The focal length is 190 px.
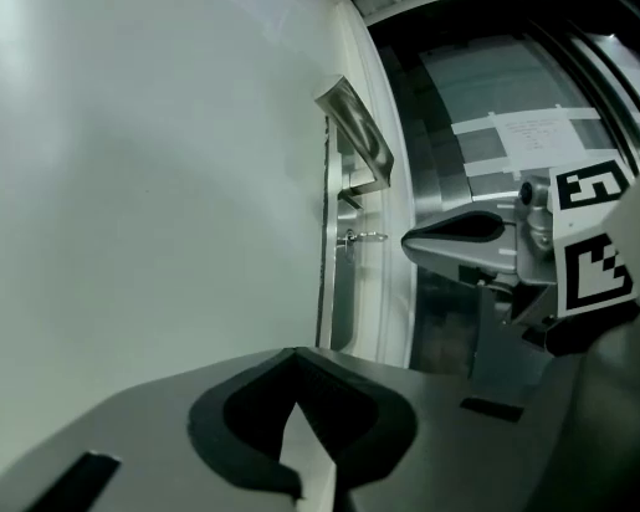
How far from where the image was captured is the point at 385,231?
25.5 cm

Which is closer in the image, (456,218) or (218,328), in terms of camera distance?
(218,328)

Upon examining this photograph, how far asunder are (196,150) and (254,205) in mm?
52

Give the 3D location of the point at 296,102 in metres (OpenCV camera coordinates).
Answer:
(-0.021, -0.163, 0.165)

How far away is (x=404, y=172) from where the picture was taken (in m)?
0.316

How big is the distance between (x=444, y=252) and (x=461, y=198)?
54.5cm

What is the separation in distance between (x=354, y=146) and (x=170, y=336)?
18.4 cm

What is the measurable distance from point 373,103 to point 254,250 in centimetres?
35.3

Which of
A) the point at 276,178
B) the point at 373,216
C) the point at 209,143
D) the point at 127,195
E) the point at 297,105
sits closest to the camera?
the point at 127,195

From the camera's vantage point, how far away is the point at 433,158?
52.0 centimetres

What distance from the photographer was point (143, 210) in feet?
0.222

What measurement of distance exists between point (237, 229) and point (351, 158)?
0.159 metres

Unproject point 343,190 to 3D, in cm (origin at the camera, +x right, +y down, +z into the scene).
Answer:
(2.6, -7.0, 19.6)

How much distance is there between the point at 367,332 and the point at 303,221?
0.160 metres

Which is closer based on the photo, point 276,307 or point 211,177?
point 211,177

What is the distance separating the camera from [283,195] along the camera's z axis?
148 mm

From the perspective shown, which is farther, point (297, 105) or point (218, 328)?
point (297, 105)

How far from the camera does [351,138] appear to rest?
0.134 metres

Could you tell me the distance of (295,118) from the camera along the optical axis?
0.163m

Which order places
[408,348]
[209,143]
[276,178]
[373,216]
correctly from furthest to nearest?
[408,348] → [373,216] → [276,178] → [209,143]

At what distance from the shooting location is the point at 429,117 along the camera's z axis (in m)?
0.571

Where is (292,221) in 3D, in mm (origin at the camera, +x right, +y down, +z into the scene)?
(-23, -29, 155)

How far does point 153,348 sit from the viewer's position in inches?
2.65
